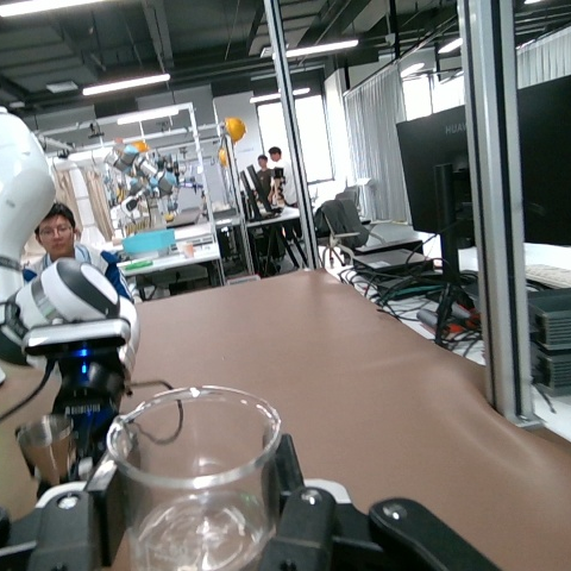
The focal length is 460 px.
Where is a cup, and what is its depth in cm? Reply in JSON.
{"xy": [192, 452], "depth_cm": 16.5}
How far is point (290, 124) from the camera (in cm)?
161.4
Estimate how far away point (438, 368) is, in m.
0.767
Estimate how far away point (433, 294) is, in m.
1.145
